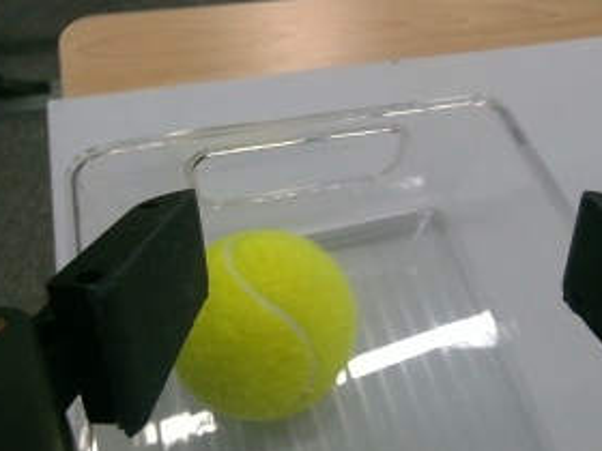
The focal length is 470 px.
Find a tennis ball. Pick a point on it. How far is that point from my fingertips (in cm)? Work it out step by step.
Where the fingertips would meet: pixel (377, 237), depth ≈ 10.8 cm
Tennis ball: pixel (269, 340), depth ≈ 15.1 cm
Forward = object depth - fingertip depth = 15.1 - 10.8 = 4.3 cm
Right of the fingertips ≈ -3.3 cm
Down from the fingertips ≈ 3.1 cm
Total distance = sqrt(forward^2 + right^2 + down^2) = sqrt(4.3^2 + (-3.3)^2 + 3.1^2) = 6.2 cm
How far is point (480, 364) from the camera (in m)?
0.206
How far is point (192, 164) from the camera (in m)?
0.168
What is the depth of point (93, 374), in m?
0.071
